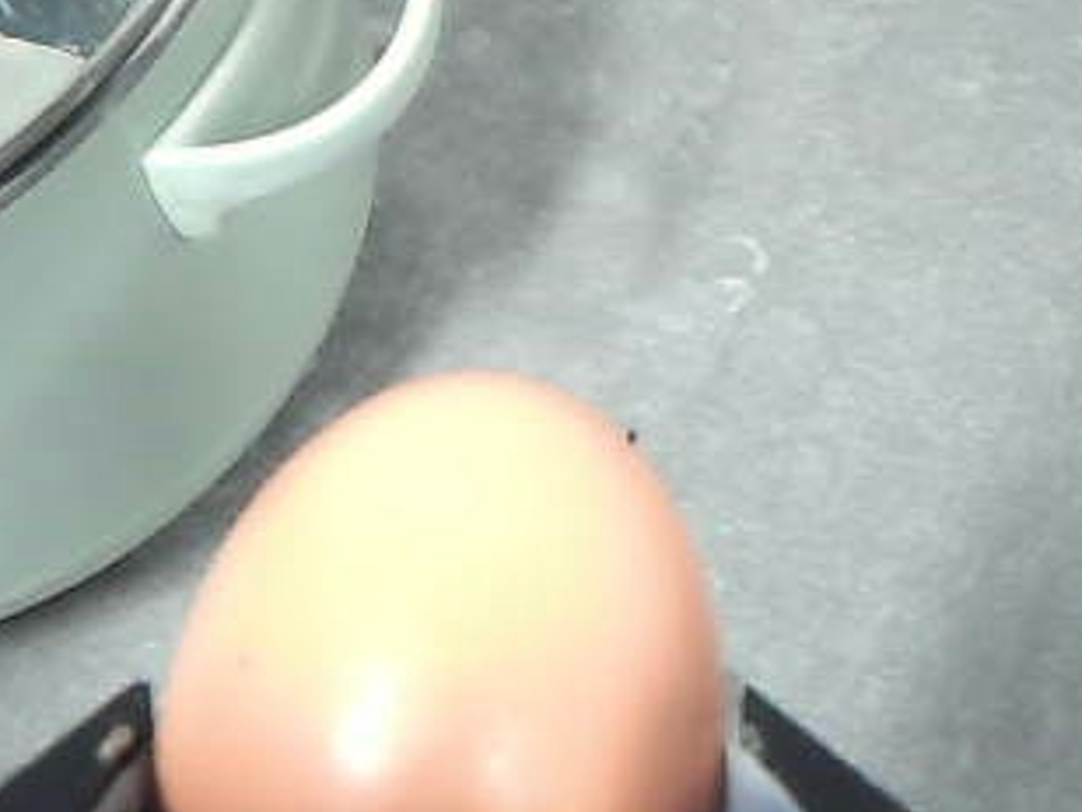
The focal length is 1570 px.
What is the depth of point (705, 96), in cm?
41.3
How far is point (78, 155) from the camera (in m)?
0.26
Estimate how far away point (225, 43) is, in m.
0.28
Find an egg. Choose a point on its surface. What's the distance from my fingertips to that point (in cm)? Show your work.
Where the fingertips would meet: at (432, 723), depth ~ 13.4 cm
Egg: at (442, 712), depth ~ 10.0 cm
Forward = object depth - fingertip depth = 10.0 - 13.4 = -3.4 cm
Right of the fingertips ~ 0.1 cm
Down from the fingertips ~ -0.7 cm
Total distance = sqrt(forward**2 + right**2 + down**2) = sqrt((-3.4)**2 + 0.1**2 + (-0.7)**2) = 3.5 cm
